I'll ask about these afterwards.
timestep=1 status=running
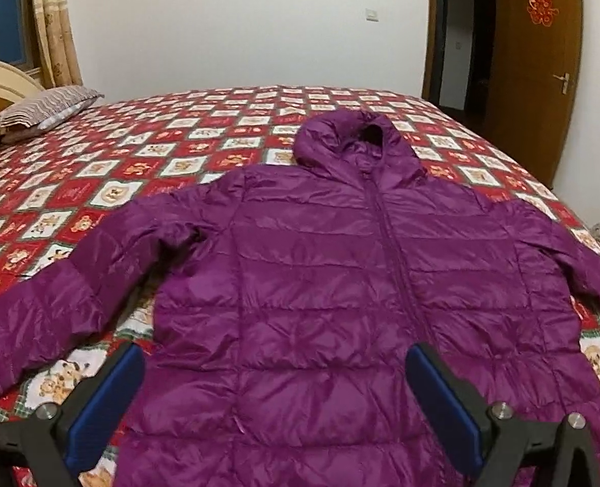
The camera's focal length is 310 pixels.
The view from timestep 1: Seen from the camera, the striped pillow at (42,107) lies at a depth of 88.7 cm.
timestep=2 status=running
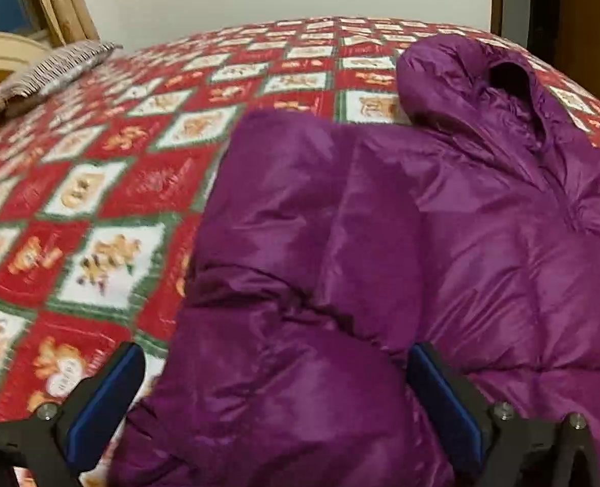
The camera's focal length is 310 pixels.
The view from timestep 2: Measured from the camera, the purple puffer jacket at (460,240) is 14.5 cm away.
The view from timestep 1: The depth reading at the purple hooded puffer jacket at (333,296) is 27.7 cm.
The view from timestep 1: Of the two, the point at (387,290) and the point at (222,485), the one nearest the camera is the point at (222,485).
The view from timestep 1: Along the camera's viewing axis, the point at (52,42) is 105.8 cm out.
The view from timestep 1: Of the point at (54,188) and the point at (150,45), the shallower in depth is the point at (54,188).
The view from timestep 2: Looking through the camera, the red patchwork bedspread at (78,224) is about 22.2 cm away.
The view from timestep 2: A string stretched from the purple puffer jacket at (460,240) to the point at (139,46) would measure 223.4 cm.
